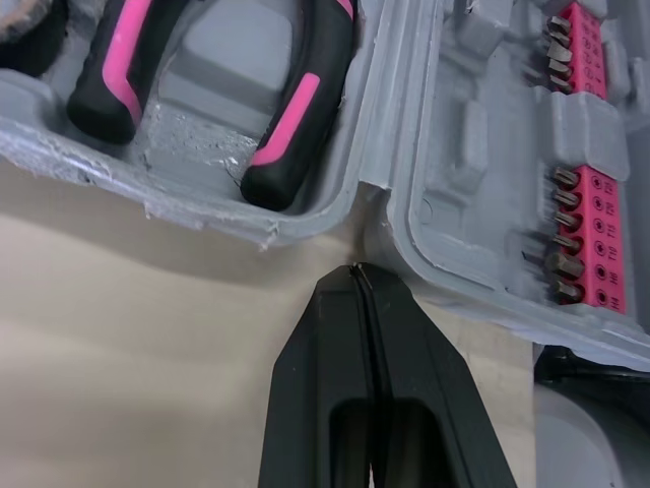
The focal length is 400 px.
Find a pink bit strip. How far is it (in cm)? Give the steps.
Location: (594, 202)
Edges: (553, 239), (623, 239)
Size in the image = 623 − 553 = 70 px
Real size ≈ 2.2 cm
Distance from the camera = focal length × real size / size in the image = 400 × 2.2 / 70 = 12.6 cm
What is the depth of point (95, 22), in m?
0.084
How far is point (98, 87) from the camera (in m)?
0.077
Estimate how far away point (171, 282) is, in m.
0.085
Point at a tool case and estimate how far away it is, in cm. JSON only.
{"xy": [406, 153], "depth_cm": 9.6}
